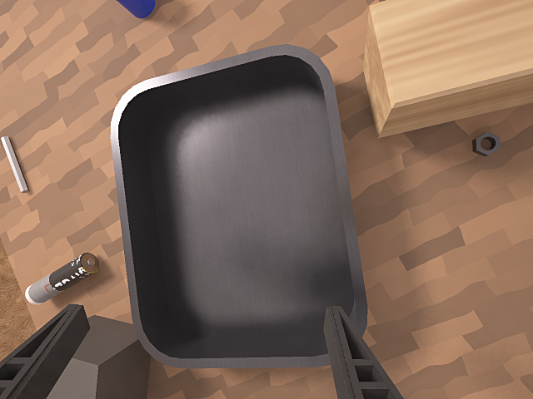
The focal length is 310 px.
The forward offset of the nut at pixel (492, 140) from the gripper's fingertips along the gripper's pointing direction is 6.6 centimeters.
The separation between the fingertips and the block at pixel (446, 60) measures 11.8 centimeters.
Your fingertips get to the block at pixel (106, 364) if you move the hand 6.0 centimeters left, 6.1 centimeters down and 2.8 centimeters forward.
Getting the fingertips onto the driver bit at pixel (15, 165) requires moving 15.6 centimeters left, 0.9 centimeters up and 13.1 centimeters forward.
Right now, the battery at pixel (62, 278) is 14.0 centimeters from the gripper tips.
